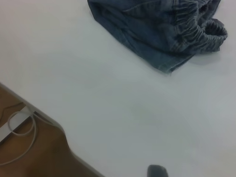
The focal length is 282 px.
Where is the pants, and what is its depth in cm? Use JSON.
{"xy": [154, 27], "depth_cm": 54.2}
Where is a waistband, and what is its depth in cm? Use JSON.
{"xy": [200, 27], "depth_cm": 49.1}
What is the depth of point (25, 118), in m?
1.430
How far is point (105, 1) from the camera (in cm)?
58.9
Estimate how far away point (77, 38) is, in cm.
58.0
